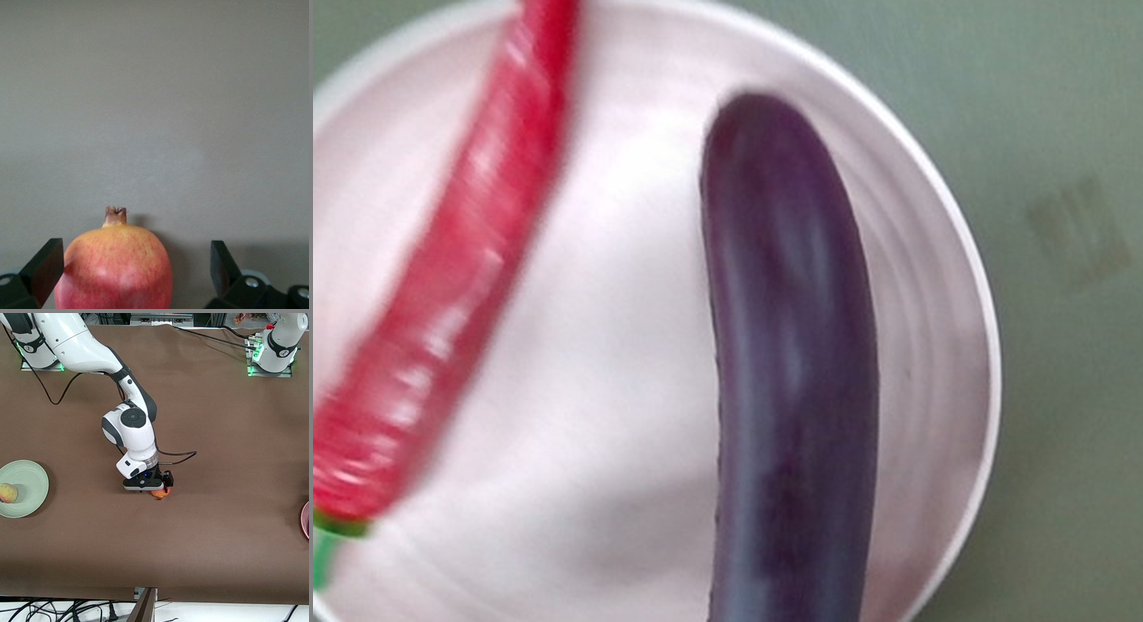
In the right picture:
The depth at the purple eggplant at [781, 475] is 16 cm.
Measured from the camera, the spot at pixel [640, 561] is 23 cm away.
Of the spot at pixel [812, 394] and the pale pink plate at [923, 266], the shallower in depth is the spot at pixel [812, 394].
Going straight from the pale pink plate at [923, 266] to the purple eggplant at [781, 475] covers 8 cm.
The segment joining the red chili pepper at [448, 340] and the spot at pixel [834, 75] has a length of 12 cm.
Looking through the camera, the red chili pepper at [448, 340] is about 21 cm away.
In this image, the depth of the spot at pixel [834, 75] is roughly 20 cm.
The camera's distance to the spot at pixel [637, 73] comes out to 21 cm.
